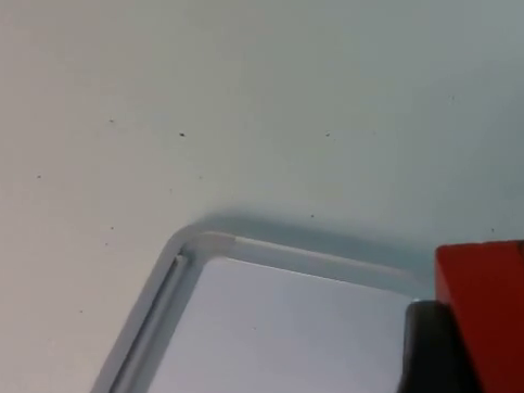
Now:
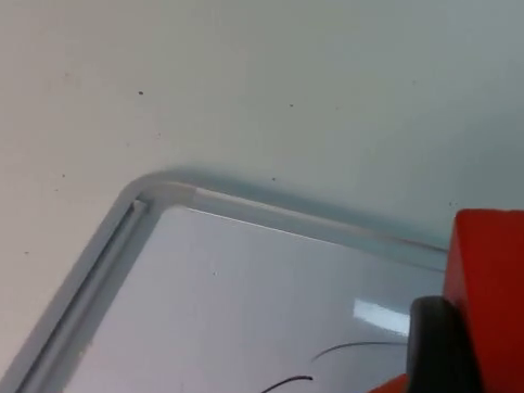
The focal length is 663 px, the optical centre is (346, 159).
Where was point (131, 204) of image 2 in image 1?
[174, 259]
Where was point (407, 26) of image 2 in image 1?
[442, 35]
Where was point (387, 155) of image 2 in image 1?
[425, 181]
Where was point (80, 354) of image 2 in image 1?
out of view
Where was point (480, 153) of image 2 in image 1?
[521, 170]
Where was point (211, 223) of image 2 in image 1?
[251, 272]
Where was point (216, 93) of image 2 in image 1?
[252, 130]
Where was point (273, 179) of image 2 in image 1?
[311, 218]
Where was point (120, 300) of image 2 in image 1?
[168, 360]
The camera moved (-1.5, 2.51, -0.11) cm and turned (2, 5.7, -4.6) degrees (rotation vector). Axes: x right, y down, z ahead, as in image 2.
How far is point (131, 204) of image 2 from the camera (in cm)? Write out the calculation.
In image 1: (174, 259)
Lens distortion: small
With the camera's turn undone = (174, 259) rotated by (-2, -5.7, 4.6) degrees = (92, 269)
Disparity in y = 269 - 204 = 65 px
Pixels from centre = 269 - 159 = 110 px
Depth = (focal length * move down - pixels from centre * move ahead) / disparity = (663 * 2.51 - 110 * (-0.11)) / 65 = (1664.13 - (-12.1)) / 65 = 1676.23 / 65 = 25.8 cm
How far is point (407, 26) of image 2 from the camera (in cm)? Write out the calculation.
In image 1: (442, 35)
Lens distortion: small
With the camera's turn undone = (442, 35) rotated by (-2, -5.7, 4.6) degrees = (384, 65)
Disparity in y = 65 - 26 = 39 px
Pixels from centre = 65 - 159 = -94 px
Depth = (focal length * move down - pixels from centre * move ahead) / disparity = (663 * 2.51 - (-94) * (-0.11)) / 39 = (1664.13 - 10.34) / 39 = 1653.79 / 39 = 42.4 cm
